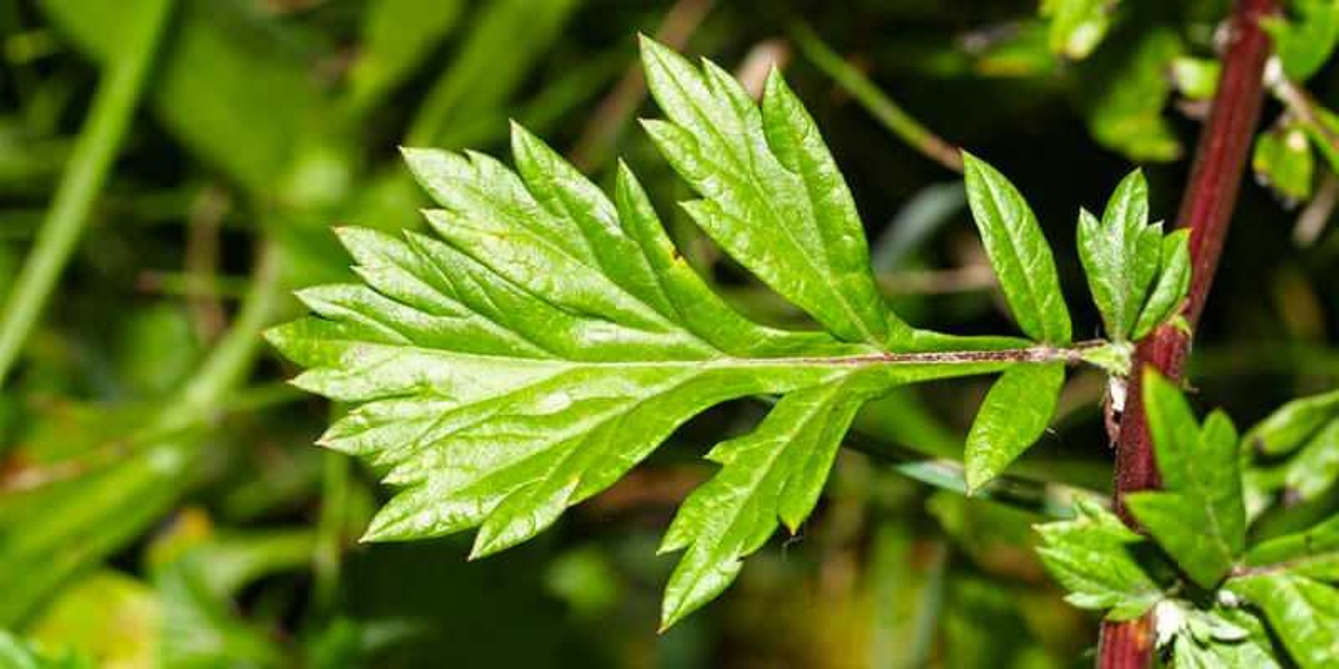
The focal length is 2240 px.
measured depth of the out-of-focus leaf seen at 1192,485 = 21.2 cm
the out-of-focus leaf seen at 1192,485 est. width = 1.1 cm
